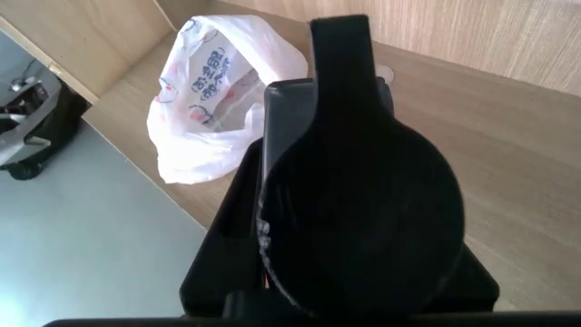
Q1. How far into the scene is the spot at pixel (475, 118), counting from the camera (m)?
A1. approximately 0.45 meters

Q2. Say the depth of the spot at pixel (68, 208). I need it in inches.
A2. approximately 64 inches

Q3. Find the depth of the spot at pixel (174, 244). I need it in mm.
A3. approximately 1349 millimeters

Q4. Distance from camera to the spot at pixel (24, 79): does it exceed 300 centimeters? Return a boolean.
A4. false

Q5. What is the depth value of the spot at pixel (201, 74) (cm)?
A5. approximately 61 centimeters

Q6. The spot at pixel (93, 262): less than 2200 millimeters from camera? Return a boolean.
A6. true

